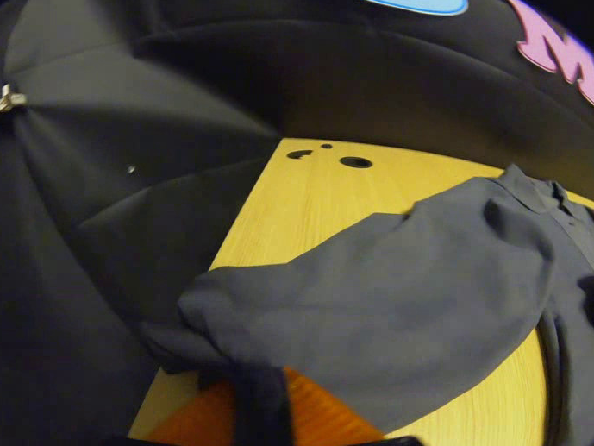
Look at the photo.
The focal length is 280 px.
### If I'm looking through this camera, how far away is the point at (118,199) (cm)? A rough figure will do. Number only.
41

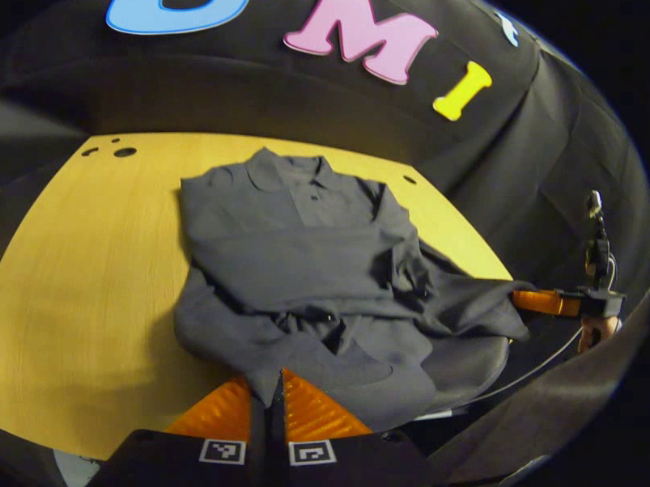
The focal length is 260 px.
### If I'm looking through this camera, how far away is the point at (350,186) (cm)? A rough figure will do. Number only.
61

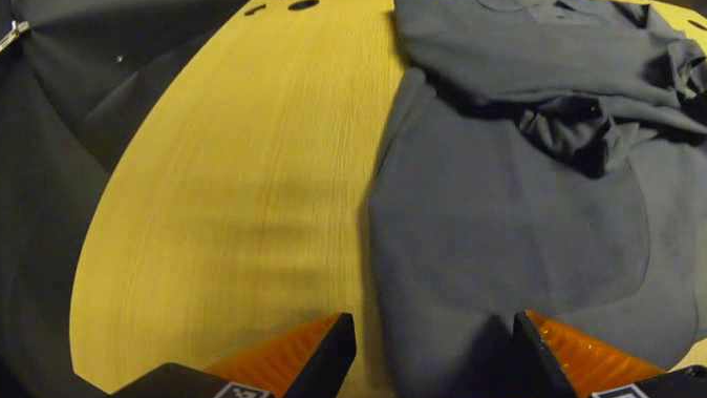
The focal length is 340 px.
### If I'm looking through this camera, how far away is the dark grey garment seen at (522,205) (cm)? A rough figure will do. Number only.
19

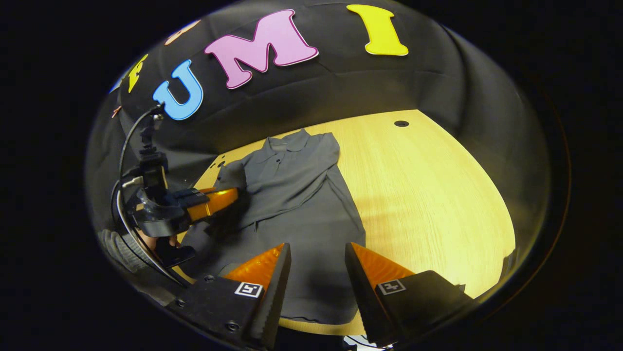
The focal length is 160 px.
### If I'm looking through this camera, how far away is the shirt seen at (297,204) (cm)? A rough figure will do. Number only.
33

